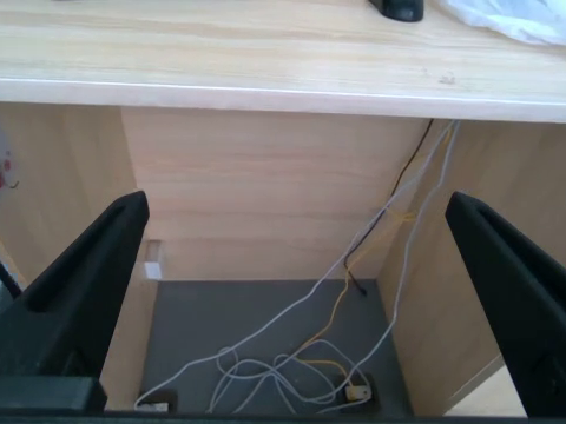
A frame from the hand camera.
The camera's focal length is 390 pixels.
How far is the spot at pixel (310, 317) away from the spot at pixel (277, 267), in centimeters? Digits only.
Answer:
18.2
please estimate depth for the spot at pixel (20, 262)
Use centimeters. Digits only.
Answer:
44.8
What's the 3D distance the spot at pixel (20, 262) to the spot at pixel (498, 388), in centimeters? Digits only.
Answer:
88.5
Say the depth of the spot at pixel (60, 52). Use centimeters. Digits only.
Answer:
31.4
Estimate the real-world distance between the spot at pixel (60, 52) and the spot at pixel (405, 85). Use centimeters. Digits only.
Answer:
28.8
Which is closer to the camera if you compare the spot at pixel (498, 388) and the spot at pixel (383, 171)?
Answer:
spot at pixel (498, 388)
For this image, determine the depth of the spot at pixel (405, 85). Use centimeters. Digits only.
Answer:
32.6
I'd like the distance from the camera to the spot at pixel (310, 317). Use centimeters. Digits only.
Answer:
117.1
